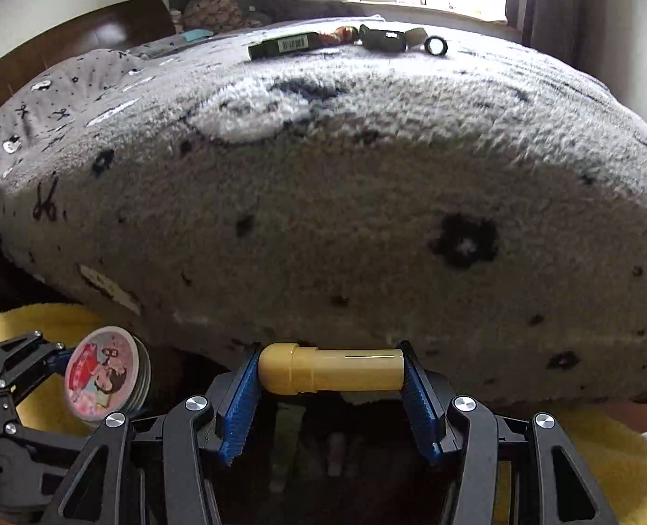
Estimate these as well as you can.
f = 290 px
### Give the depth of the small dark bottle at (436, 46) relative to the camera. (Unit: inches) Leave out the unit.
9.3

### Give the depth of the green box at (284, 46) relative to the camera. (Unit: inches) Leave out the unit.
10.2

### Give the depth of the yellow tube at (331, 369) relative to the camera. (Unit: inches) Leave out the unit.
3.9

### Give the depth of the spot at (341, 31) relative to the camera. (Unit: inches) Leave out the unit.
11.4

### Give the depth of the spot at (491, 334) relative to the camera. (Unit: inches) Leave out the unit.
5.2

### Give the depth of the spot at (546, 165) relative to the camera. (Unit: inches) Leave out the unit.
3.8

